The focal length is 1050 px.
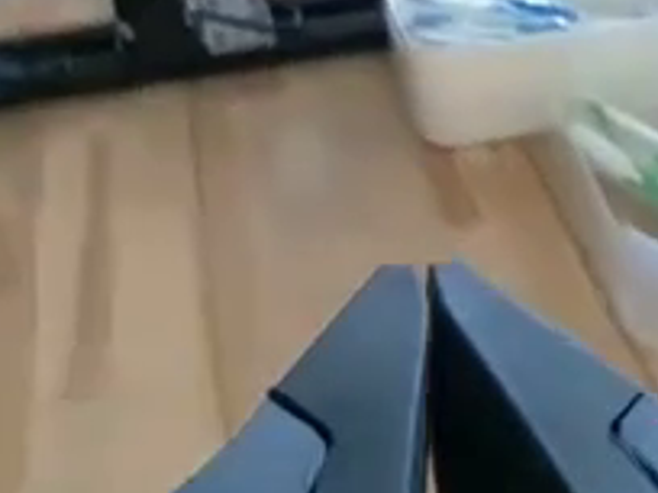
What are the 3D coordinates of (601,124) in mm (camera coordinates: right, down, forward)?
(161, -73, 615)

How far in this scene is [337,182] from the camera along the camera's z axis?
2.186ft

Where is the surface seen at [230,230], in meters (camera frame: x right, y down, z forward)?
(-0.059, -0.011, 0.641)

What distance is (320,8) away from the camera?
0.793m

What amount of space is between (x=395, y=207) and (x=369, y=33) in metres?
0.183

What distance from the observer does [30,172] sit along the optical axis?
70.2 cm

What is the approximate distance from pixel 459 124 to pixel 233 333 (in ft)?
0.663

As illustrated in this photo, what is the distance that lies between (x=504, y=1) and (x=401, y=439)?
67.6cm

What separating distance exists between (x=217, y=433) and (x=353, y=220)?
0.546ft

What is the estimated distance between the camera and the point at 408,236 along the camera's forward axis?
2.044ft

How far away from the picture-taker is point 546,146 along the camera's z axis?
665mm

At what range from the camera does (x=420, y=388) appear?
79 mm

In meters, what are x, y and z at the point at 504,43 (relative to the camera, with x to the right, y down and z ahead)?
(0.105, -0.121, 0.618)

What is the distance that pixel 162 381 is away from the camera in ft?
1.840

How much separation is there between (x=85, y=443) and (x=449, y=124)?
294 mm

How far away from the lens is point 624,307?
55.7 cm

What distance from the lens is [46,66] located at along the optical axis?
0.754m
